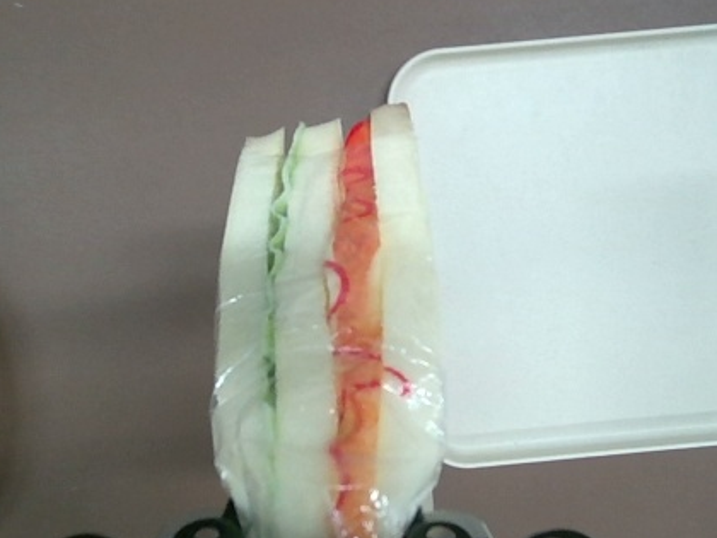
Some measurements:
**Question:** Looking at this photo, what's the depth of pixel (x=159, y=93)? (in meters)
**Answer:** roughly 0.419 meters

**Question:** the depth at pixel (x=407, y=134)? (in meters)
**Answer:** roughly 0.180 meters

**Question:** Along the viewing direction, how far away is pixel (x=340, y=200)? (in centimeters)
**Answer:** roughly 16.5 centimeters

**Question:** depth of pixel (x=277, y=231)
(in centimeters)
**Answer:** roughly 16.3 centimeters

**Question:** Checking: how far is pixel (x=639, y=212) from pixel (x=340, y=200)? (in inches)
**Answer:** roughly 12.2 inches

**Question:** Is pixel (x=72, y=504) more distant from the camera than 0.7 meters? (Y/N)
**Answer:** N

